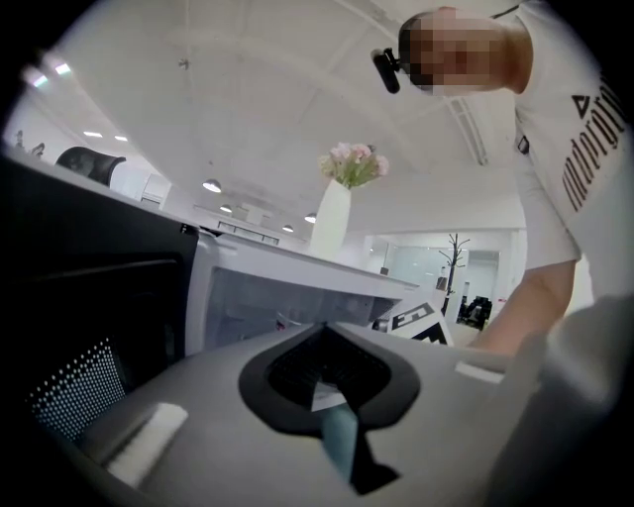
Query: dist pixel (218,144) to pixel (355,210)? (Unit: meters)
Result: 4.445 m or so.
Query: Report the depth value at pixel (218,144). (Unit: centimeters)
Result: Depth: 305.4 cm.
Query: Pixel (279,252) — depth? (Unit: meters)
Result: The depth is 0.133 m.
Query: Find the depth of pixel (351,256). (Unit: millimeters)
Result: The depth is 4838 mm.
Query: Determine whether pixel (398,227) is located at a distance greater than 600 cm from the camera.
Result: No
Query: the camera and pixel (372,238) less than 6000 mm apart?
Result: Yes
